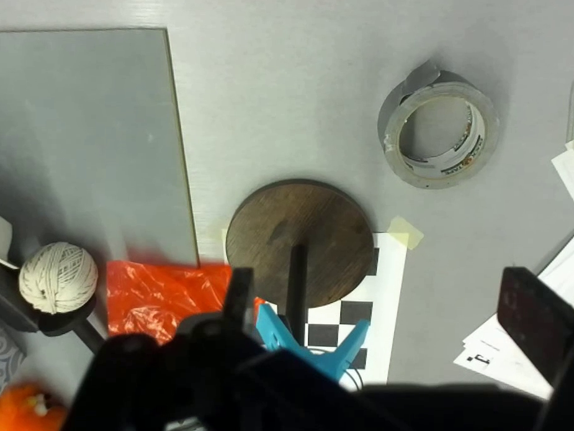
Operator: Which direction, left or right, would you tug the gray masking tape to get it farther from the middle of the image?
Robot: Right.
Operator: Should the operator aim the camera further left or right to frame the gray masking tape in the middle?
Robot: Right.
